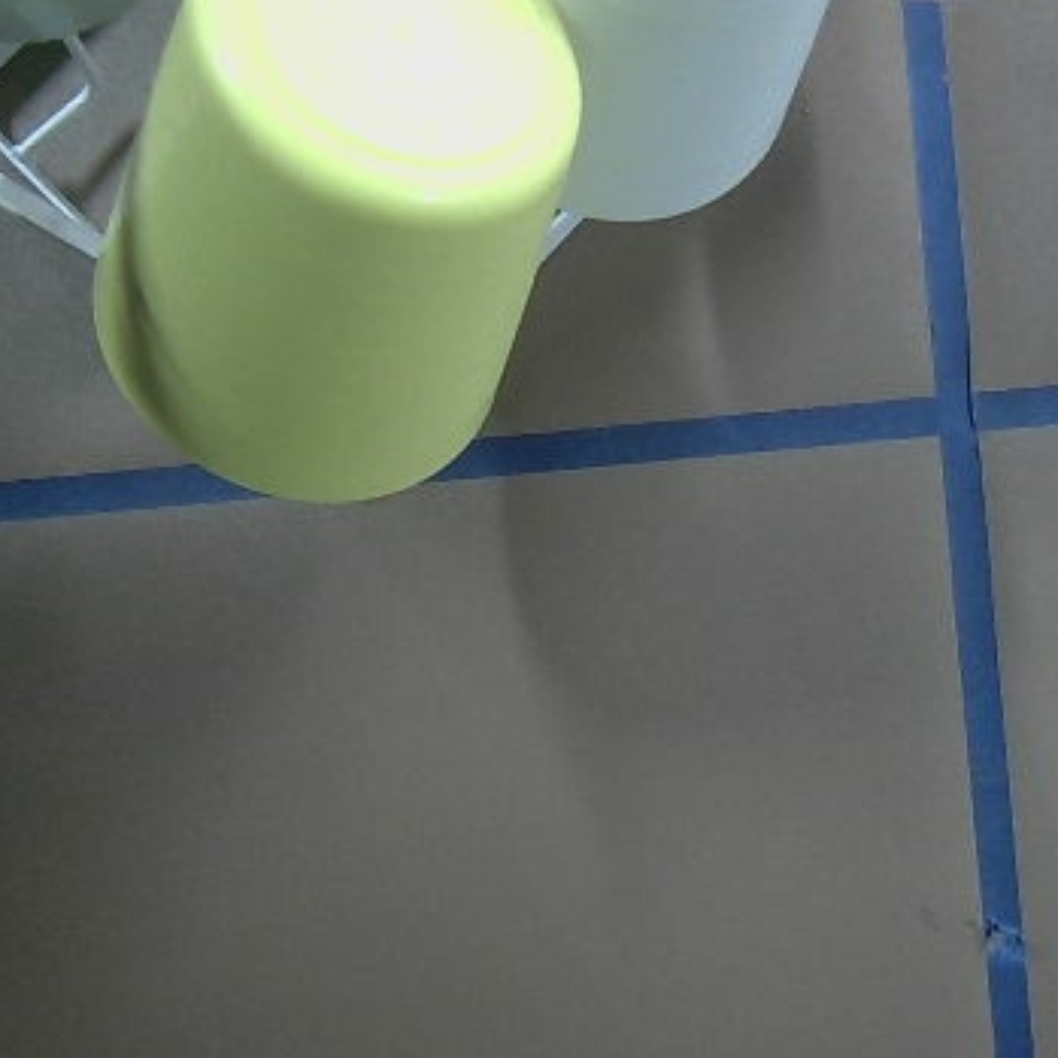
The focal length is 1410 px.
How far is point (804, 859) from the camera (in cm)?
35.6
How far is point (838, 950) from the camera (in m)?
0.36
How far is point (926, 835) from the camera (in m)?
0.36
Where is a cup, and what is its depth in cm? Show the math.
Position in the image: (356, 147)
Edge pixels: (141, 137), (537, 260)
Size in pixels = √((537 − 141)² + (260 − 137)²) = 415 px
True size ≈ 6.1 cm
Depth = focal length × true size / size in pixels = 1410 × 6.1 / 415 = 20.7 cm
